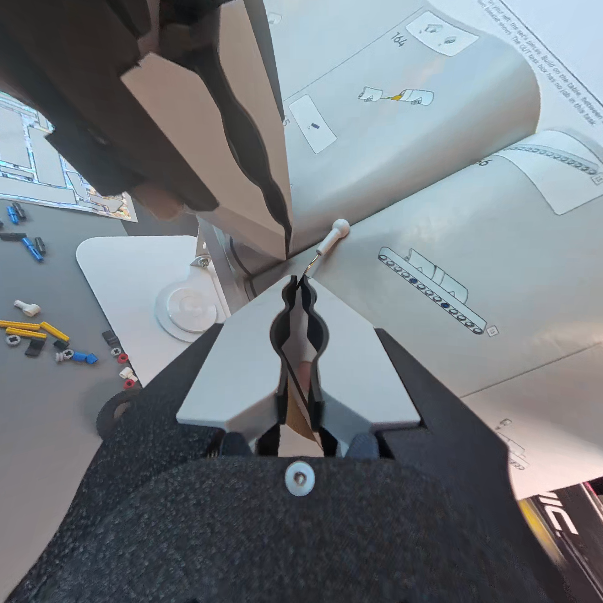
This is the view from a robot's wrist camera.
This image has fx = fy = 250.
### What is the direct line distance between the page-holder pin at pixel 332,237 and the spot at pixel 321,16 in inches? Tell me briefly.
Best guess: 6.1 in.

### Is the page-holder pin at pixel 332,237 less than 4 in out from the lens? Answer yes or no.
No.

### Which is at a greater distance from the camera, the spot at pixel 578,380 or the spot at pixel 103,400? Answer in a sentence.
My answer is the spot at pixel 103,400.

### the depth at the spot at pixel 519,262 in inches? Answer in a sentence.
The spot at pixel 519,262 sits about 4.9 in away.

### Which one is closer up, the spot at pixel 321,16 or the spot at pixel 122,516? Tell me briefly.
The spot at pixel 122,516.

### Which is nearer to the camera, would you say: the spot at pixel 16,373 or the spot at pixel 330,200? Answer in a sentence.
It looks like the spot at pixel 330,200 is nearer.

